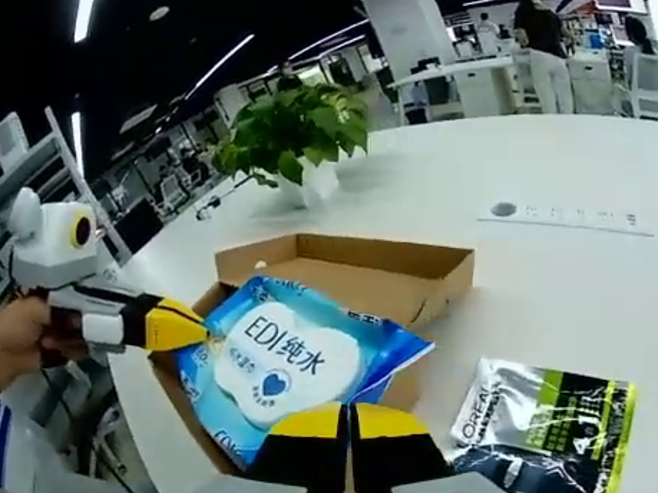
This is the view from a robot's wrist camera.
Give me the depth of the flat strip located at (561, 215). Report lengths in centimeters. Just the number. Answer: 34.0
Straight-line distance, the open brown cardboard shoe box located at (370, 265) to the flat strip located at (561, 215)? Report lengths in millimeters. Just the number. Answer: 293
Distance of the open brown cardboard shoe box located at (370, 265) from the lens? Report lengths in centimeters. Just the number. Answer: 39.7
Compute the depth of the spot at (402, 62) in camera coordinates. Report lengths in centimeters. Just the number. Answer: 451.0
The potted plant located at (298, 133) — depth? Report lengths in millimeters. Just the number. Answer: 612
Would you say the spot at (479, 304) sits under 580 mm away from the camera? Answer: yes
